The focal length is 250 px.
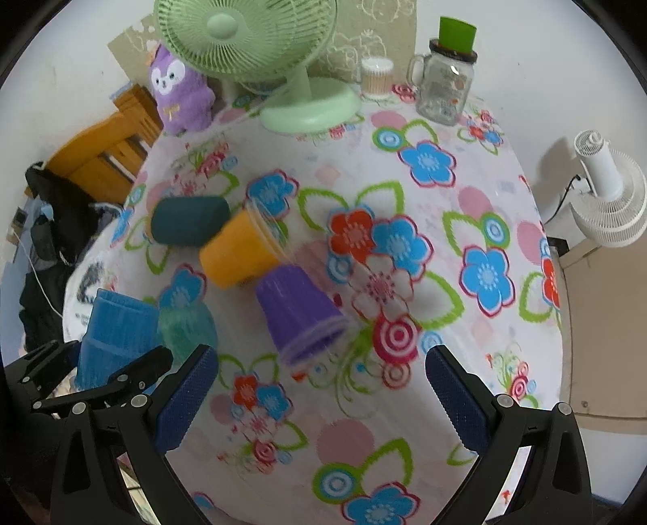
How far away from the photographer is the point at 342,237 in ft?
0.914

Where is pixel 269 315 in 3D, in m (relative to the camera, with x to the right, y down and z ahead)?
(-0.045, 0.034, 0.210)

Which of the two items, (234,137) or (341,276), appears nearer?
(341,276)

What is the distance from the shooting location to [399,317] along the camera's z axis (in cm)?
24.4

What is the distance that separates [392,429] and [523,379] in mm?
167

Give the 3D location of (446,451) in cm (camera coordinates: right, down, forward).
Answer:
(13.2, 18.6, 19.1)

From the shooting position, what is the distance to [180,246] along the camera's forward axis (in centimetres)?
30.8

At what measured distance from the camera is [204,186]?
0.336 metres

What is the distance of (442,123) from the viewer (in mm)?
318

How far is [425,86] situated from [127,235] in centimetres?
55.0

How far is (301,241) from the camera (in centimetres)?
28.4

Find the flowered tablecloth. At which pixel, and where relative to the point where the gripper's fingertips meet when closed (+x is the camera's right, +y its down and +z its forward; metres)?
(465, 202), offset (0.185, -0.132, 0.144)

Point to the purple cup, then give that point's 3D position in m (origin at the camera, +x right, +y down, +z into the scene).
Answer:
(299, 315), at (-0.017, 0.030, 0.190)

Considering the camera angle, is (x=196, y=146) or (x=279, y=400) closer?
(x=279, y=400)

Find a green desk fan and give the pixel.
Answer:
(283, 61)

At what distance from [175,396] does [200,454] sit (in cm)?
24.8

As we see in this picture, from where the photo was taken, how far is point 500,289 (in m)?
0.235

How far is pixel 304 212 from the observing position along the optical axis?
0.969 feet

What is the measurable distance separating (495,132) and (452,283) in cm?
32.2

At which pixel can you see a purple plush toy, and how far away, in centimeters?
[180, 95], 30.8 centimeters

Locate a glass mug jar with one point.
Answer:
(445, 85)
